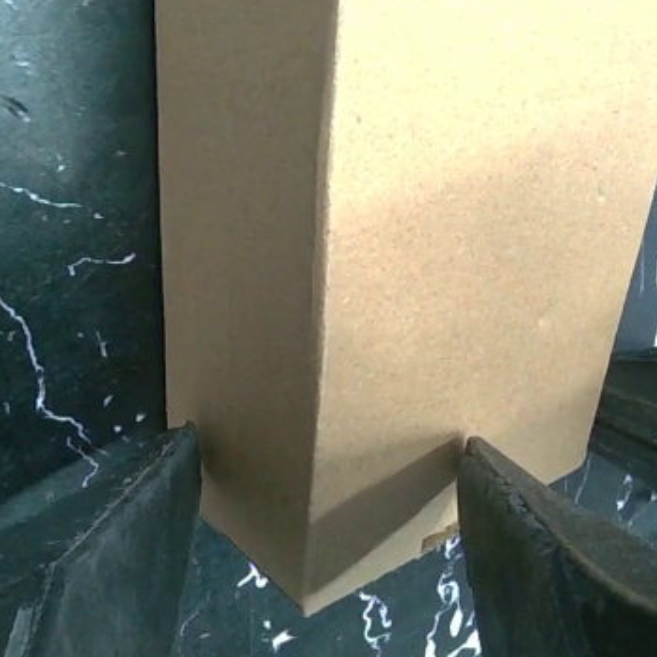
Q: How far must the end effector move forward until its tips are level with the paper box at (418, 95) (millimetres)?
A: about 14 mm
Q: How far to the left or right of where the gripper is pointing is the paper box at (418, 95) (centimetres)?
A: right 1.4 cm
